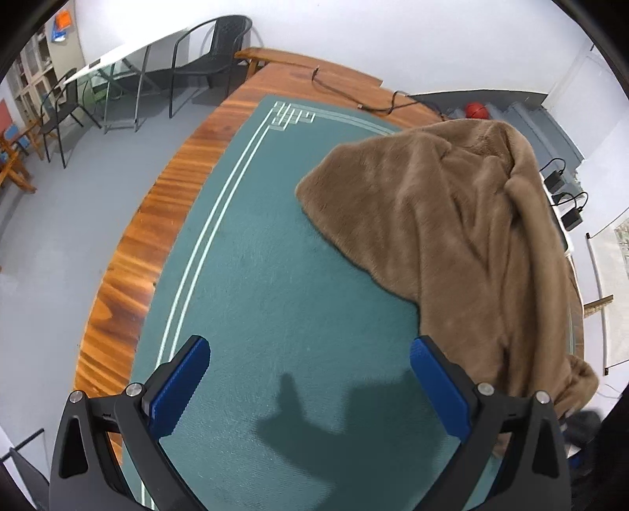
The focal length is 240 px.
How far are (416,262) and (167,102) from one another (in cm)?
230.4

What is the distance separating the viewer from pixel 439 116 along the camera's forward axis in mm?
451

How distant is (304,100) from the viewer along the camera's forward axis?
0.36m

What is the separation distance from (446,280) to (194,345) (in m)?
0.20

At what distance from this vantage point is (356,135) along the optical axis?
340mm

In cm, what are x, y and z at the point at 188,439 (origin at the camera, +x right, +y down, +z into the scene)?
(-11.1, 15.7, 16.0)

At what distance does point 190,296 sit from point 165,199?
0.13 meters

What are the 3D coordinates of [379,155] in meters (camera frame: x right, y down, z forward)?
(0.076, -0.123, 0.236)

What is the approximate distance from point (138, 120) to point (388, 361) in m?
2.27

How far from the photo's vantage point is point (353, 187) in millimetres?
235

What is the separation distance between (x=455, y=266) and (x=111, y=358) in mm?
352

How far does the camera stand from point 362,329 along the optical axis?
225 mm

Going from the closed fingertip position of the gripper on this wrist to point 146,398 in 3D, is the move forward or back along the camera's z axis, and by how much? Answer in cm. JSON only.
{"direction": "back", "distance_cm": 7.2}

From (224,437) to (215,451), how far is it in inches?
0.76

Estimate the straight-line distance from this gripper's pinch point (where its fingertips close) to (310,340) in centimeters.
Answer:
9.0

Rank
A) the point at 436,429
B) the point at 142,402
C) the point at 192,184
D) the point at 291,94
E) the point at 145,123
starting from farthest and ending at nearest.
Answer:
the point at 145,123
the point at 291,94
the point at 192,184
the point at 436,429
the point at 142,402

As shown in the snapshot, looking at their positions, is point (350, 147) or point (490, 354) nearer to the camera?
point (490, 354)

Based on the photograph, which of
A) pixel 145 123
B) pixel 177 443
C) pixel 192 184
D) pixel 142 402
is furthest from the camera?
pixel 145 123

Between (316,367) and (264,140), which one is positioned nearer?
(316,367)

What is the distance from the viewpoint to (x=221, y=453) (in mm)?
161

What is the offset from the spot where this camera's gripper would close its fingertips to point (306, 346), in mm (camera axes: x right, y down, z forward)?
(-3, 36, 82)

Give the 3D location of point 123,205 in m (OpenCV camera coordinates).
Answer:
(-1.076, -0.364, 1.050)

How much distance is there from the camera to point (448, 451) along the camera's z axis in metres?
0.18

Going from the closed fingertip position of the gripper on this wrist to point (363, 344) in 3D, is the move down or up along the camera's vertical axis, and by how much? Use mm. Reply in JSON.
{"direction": "down", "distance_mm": 38}

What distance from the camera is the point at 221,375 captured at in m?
0.19

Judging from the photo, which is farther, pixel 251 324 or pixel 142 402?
pixel 251 324

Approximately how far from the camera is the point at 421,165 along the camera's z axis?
0.723 ft
